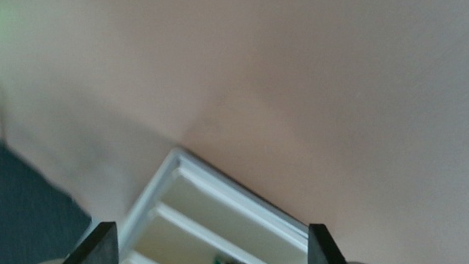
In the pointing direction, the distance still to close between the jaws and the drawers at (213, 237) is 24.9 cm.
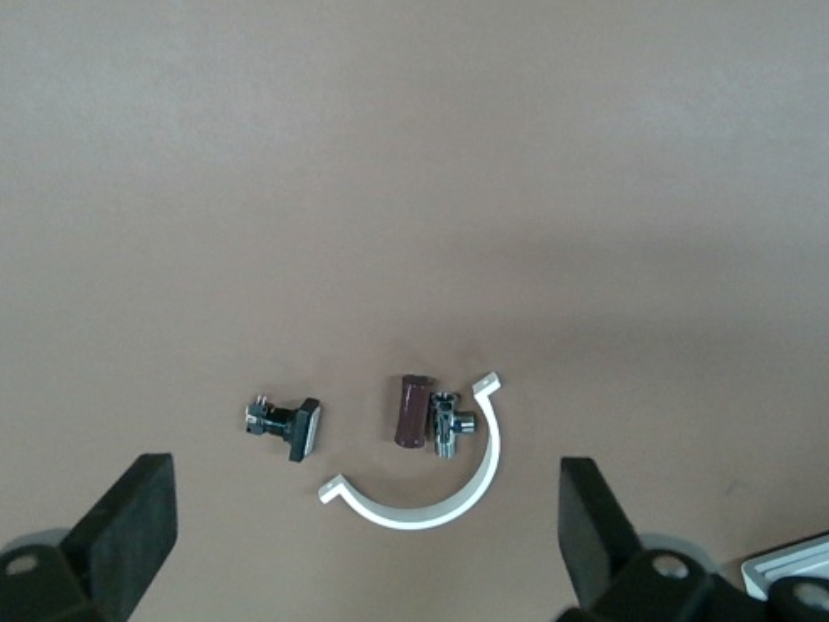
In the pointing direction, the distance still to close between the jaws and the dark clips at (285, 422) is 41.6 cm.
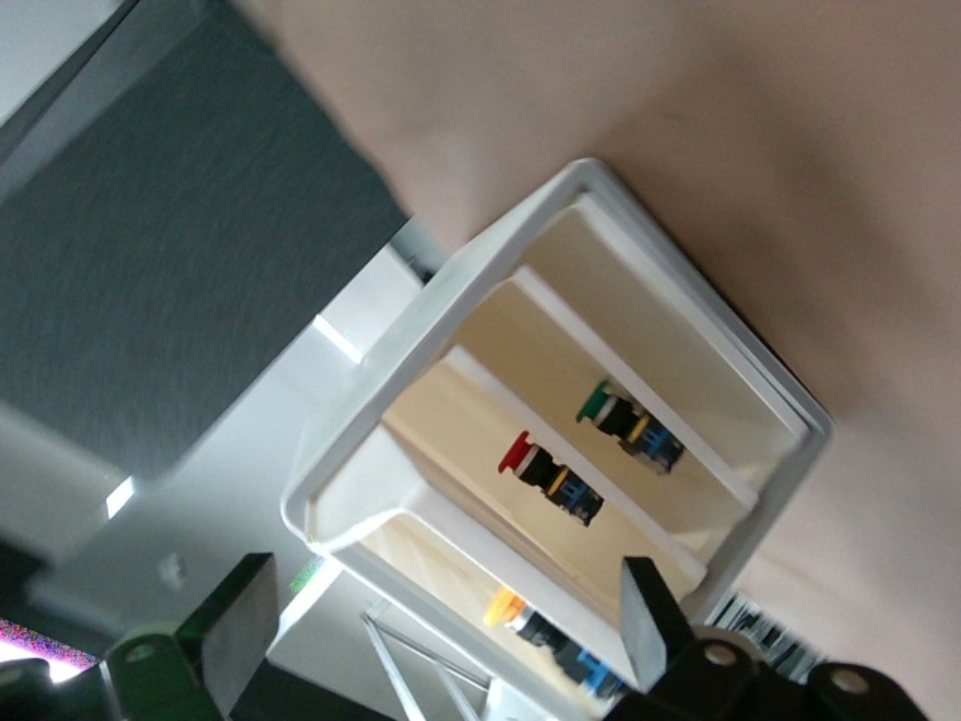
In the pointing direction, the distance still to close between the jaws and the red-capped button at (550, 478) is 25.3 cm.
